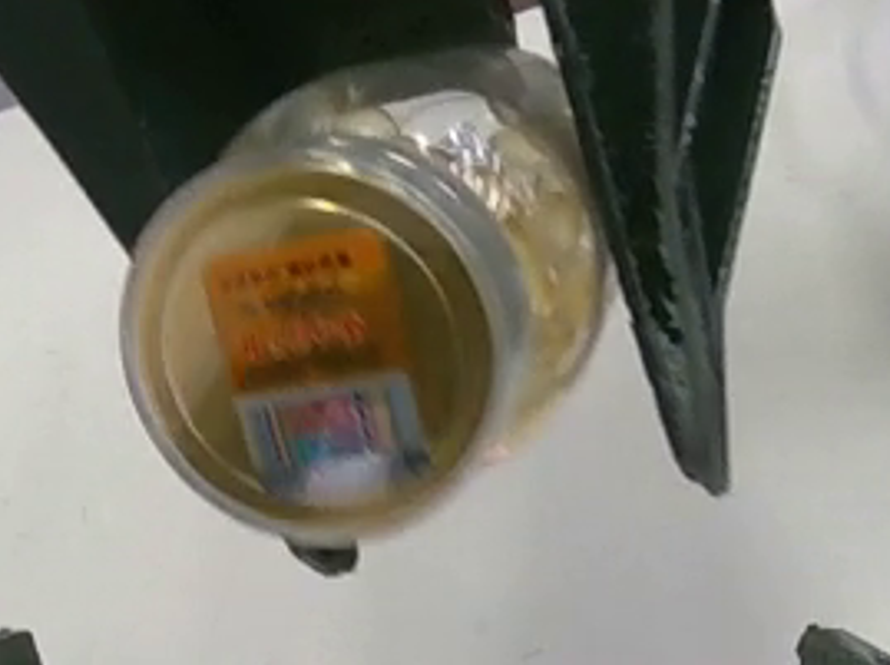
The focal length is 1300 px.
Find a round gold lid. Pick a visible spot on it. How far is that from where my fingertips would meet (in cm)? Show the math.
Where the fingertips would meet: at (405, 663), depth ≈ 14.9 cm
Round gold lid: at (319, 325), depth ≈ 12.5 cm
Ahead = object depth - fingertip depth = 12.5 - 14.9 = -2.4 cm
Right of the fingertips ≈ -0.8 cm
Down from the fingertips ≈ -3.5 cm
Straight-line distance = sqrt(ahead^2 + right^2 + down^2) = sqrt((-2.4)^2 + (-0.8)^2 + (-3.5)^2) = 4.3 cm
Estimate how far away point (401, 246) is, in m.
0.121
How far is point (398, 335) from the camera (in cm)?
12.4
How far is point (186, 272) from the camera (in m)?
0.127
